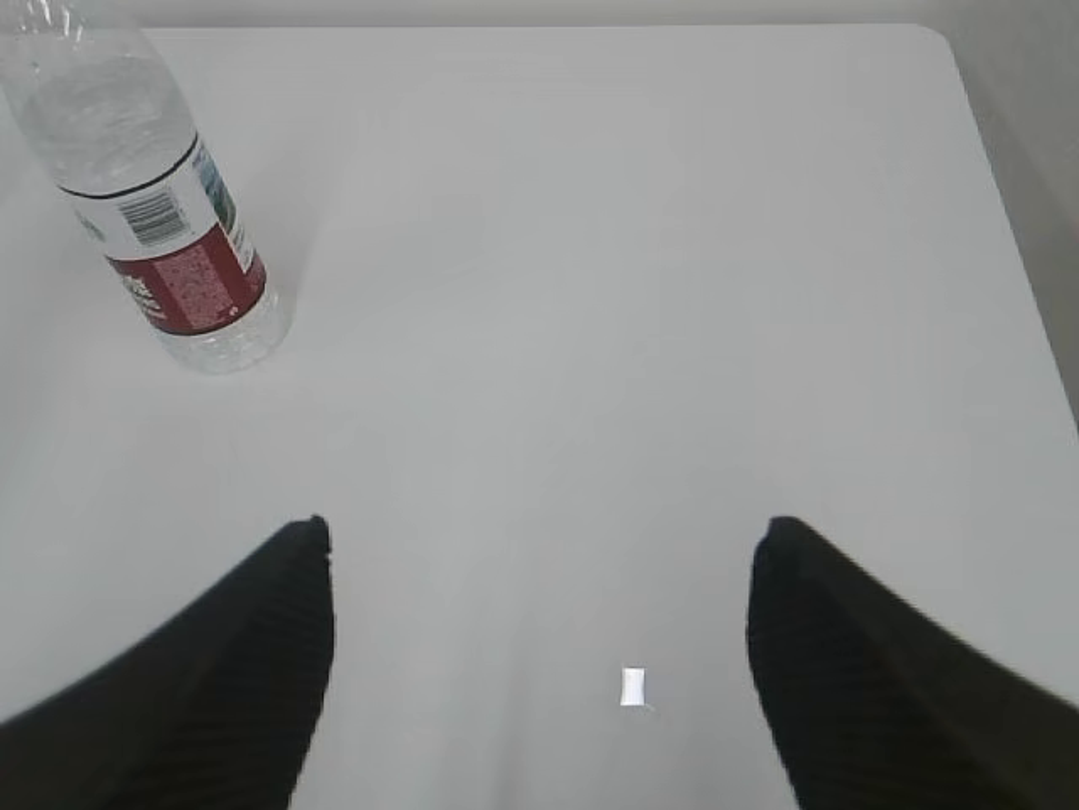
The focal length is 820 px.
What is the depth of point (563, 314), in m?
0.442
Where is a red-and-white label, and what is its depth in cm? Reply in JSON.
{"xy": [174, 240], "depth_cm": 36.0}
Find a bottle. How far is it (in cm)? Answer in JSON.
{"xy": [98, 108], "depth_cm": 32.2}
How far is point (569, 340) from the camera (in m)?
0.431
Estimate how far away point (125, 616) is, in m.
0.354
